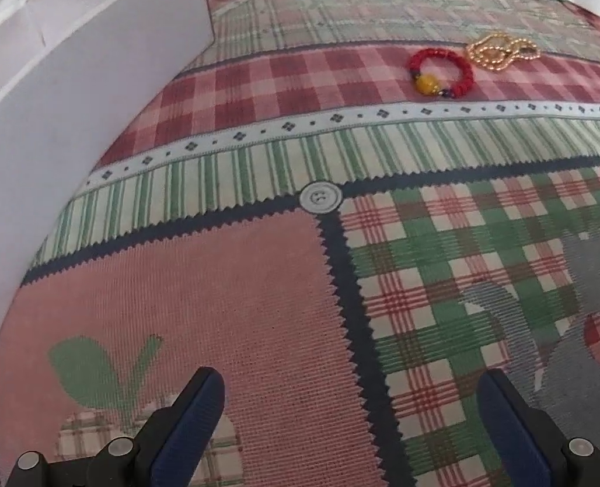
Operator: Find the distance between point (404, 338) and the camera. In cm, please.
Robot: 15.6 centimeters
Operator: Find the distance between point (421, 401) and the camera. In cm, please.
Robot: 14.0 centimeters
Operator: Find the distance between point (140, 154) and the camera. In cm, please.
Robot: 23.0 centimeters
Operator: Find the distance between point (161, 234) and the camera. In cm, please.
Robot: 19.4 centimeters
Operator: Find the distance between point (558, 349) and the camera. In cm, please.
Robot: 14.3 centimeters
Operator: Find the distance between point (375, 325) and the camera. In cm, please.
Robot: 16.0 centimeters
